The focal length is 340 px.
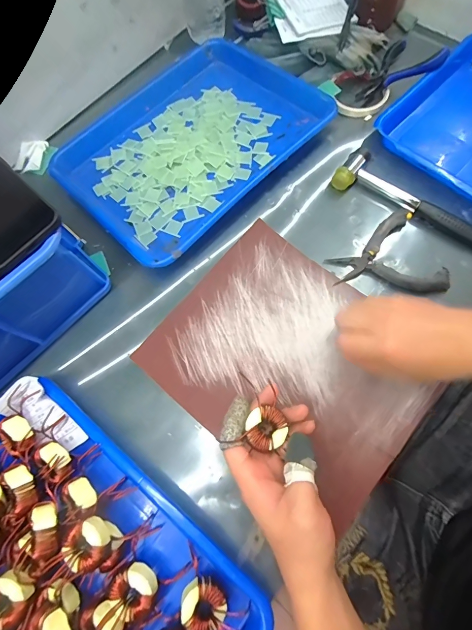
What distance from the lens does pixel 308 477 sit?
0.896ft

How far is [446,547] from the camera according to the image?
1.177 ft

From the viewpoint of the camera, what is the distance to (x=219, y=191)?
444 mm

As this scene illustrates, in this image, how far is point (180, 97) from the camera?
1.677 feet

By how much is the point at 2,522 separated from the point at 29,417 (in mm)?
95

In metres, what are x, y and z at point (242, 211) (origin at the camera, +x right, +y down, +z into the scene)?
(0.009, -0.130, 0.430)

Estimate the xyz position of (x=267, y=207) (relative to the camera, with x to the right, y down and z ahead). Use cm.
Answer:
(4.0, -13.7, 43.4)

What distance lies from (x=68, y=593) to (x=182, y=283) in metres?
0.313

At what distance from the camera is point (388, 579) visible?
1.211 ft

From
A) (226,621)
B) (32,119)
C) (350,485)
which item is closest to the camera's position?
(226,621)

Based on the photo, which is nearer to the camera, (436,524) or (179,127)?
(436,524)

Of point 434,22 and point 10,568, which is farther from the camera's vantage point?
point 434,22

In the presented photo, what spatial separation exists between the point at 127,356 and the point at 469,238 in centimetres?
42.2

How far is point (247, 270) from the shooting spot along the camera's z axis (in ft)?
1.358

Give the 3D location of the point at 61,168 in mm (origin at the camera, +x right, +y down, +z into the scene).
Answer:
(-233, -195, 453)

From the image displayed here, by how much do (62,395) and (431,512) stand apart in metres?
0.439

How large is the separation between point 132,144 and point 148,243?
0.551ft

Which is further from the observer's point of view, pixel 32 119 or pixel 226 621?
pixel 32 119

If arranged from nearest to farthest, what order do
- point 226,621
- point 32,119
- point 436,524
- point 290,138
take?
point 226,621 < point 436,524 < point 290,138 < point 32,119

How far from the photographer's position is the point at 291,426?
0.328 m

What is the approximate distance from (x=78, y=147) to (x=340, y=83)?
1.279 feet

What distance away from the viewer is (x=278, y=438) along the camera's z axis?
1.017ft

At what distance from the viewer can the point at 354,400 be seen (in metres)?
0.361
